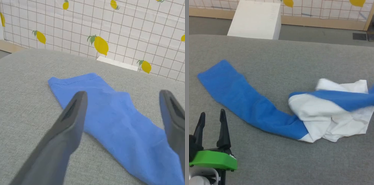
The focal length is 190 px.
the flat sleeve near (120,120) camera range	10.9 in
viewer distance to the spot at pixel (0,151)	9.2 in
viewer distance to the spot at pixel (176,70)	35.6 in
the spot at pixel (152,55) z distance from camera	35.6 in
lens-to-spot at pixel (162,2) distance	30.0 in
shallower of the spot at pixel (91,112) and the spot at pixel (133,7)	the spot at pixel (91,112)
distance from the spot at pixel (152,55) to the spot at pixel (133,7)	9.9 in
